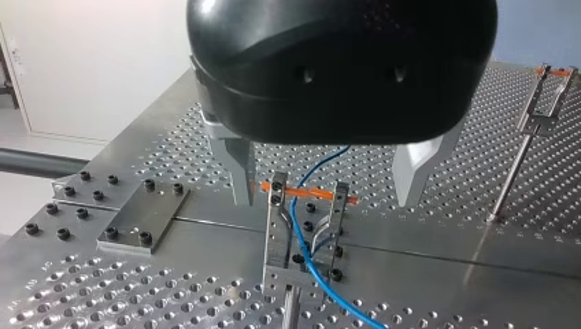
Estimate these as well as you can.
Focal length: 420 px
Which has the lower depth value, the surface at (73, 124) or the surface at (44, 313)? surface at (44, 313)
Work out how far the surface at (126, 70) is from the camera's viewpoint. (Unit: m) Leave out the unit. 1.60
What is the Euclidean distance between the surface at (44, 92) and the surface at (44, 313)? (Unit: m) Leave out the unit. 1.69
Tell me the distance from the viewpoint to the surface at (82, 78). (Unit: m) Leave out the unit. 1.65
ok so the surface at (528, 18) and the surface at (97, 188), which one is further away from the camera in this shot surface at (528, 18)
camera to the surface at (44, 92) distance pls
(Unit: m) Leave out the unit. 1.70
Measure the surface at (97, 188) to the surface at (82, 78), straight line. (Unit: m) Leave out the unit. 1.42
